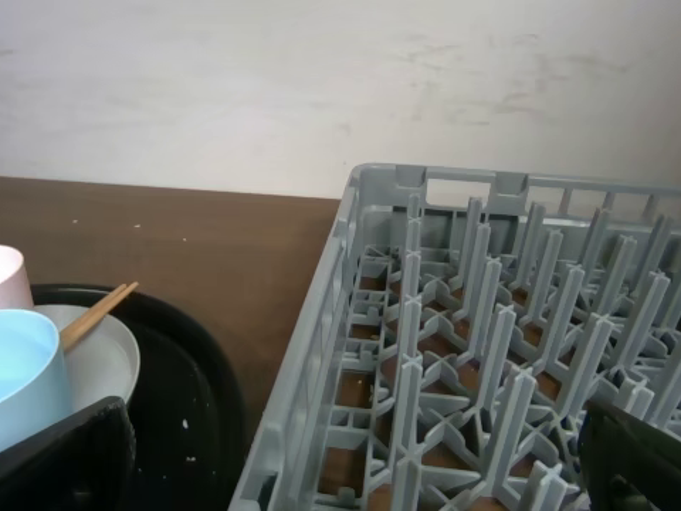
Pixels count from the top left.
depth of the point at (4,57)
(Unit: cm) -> The distance between the lens and the point at (4,57) is 60.4 centimeters.
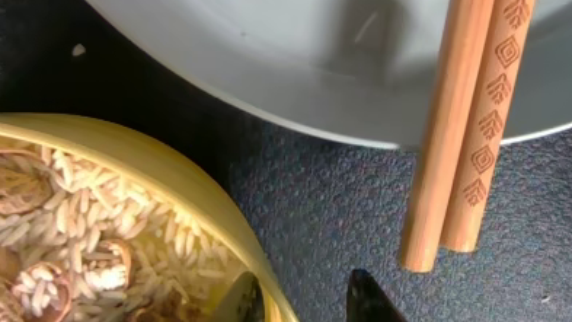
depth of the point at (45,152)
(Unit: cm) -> The distance between the lens and the point at (45,152) is 11.3 centimeters.
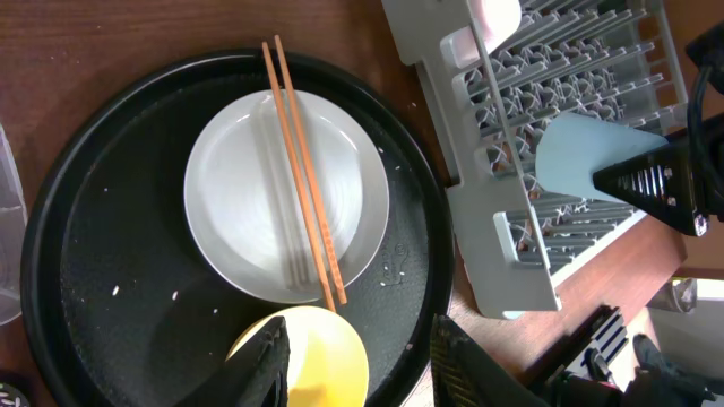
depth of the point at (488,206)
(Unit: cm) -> The distance between the lens and the point at (488,206) is 39.6 centimeters.
